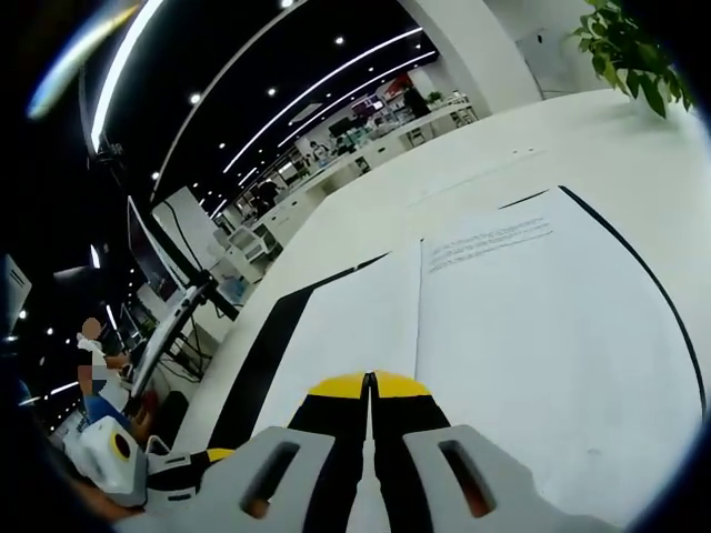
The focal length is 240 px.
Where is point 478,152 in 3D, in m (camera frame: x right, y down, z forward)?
(0.254, -0.268, 0.433)

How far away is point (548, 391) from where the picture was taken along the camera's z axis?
0.083 meters

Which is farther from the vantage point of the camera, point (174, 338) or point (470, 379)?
point (174, 338)

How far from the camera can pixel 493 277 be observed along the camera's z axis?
16.7 centimetres

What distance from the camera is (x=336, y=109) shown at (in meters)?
5.213

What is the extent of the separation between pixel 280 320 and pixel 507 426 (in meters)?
0.339

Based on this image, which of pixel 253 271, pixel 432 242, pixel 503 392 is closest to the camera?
pixel 503 392

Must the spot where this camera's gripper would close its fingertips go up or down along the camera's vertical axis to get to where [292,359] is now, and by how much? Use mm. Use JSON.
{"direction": "down", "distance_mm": 40}

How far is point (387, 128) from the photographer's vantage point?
353.3cm

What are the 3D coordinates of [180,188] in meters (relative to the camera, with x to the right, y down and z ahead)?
(-3.890, -1.777, 3.580)

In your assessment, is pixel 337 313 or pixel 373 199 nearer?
pixel 337 313

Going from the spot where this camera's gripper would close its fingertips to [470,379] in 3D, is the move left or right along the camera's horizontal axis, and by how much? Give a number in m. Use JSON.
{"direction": "right", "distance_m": 0.059}

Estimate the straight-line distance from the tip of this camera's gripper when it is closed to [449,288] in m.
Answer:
0.105

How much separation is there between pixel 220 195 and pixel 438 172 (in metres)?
6.482

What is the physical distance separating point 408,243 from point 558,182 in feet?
0.739

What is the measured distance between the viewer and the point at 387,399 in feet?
0.269

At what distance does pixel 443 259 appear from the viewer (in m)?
0.222

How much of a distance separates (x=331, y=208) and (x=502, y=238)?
672 millimetres

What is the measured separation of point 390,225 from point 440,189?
0.116m

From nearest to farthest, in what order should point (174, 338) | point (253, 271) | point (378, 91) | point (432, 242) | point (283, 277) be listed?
1. point (432, 242)
2. point (174, 338)
3. point (283, 277)
4. point (253, 271)
5. point (378, 91)

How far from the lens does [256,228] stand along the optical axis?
2.954 metres

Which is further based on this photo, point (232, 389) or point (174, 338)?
point (174, 338)

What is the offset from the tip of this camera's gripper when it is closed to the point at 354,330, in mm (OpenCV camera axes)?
(-14, -5, 101)

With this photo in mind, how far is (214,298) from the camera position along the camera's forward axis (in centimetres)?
53.5

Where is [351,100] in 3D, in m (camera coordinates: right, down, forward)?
(-0.361, -4.655, 5.112)

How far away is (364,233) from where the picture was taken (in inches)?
16.63

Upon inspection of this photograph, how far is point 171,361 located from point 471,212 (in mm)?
2025
